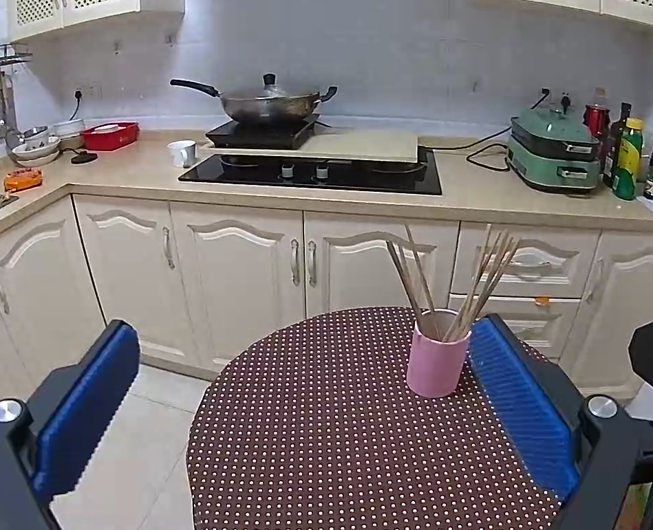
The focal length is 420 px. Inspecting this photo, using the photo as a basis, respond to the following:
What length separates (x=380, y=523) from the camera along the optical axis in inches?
16.36

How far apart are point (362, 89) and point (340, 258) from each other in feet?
2.276

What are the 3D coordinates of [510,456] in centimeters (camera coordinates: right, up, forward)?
(24.2, -26.0, 48.2)

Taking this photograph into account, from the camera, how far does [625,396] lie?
1.222 m

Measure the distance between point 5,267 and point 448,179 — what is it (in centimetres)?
131.5

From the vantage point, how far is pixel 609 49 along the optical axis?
1158mm

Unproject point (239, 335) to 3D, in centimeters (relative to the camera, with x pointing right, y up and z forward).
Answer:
(-28.2, -23.6, 135.8)

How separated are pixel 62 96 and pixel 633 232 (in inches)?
92.75

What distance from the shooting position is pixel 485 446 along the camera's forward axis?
0.504 meters

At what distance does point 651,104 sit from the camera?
3.851 feet

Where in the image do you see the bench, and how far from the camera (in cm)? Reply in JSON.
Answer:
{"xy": [337, 465], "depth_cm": 49.4}

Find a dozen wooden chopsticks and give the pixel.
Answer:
[482,288]

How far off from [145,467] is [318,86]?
57.59 inches

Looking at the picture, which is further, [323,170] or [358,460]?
[323,170]

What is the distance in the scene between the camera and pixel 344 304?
3.979 ft

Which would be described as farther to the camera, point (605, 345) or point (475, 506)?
point (605, 345)

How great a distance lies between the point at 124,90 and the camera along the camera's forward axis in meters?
1.596

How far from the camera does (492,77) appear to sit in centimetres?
132.5
